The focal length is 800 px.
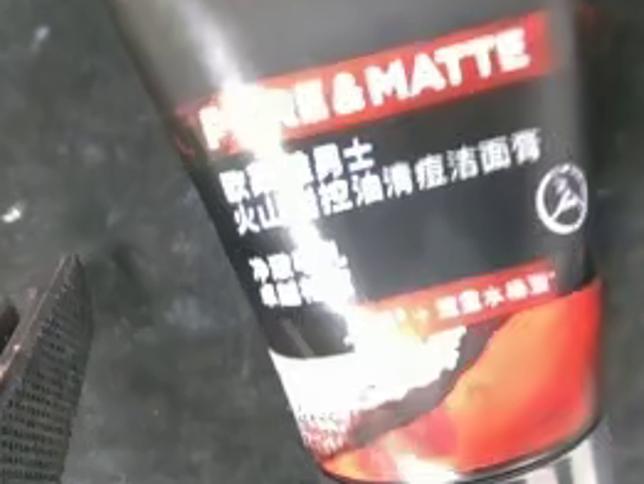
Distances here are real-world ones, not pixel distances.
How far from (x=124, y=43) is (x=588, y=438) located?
0.088 metres

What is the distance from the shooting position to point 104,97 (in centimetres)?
12.3

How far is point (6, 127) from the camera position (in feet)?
0.405

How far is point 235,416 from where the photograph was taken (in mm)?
152

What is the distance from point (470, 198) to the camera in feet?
0.347

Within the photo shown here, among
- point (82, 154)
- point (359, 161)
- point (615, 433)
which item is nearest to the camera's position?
point (359, 161)

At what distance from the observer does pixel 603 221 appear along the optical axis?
0.142 m

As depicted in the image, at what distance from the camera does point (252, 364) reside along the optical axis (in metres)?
0.147

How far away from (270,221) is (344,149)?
0.014 meters

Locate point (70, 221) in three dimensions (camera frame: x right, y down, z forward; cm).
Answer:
(-4.1, -0.3, 13.1)

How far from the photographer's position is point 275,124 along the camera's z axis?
10.5cm

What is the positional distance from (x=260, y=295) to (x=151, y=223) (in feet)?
0.098

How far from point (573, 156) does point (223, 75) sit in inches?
1.91

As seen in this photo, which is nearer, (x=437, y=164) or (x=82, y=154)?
(x=437, y=164)

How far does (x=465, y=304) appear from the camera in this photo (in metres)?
0.107

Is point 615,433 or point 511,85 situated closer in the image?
point 511,85

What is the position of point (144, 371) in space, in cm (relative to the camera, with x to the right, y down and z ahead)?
(-3.3, 2.4, 14.5)

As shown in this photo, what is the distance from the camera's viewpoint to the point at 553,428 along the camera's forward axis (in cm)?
11.0

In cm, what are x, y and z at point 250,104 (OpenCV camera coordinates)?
(-0.9, -1.8, 10.5)

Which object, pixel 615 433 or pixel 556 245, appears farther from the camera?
pixel 615 433

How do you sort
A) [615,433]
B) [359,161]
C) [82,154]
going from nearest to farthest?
[359,161] → [82,154] → [615,433]

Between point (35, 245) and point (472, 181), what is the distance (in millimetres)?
73

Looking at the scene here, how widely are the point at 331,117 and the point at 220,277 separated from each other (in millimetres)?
45
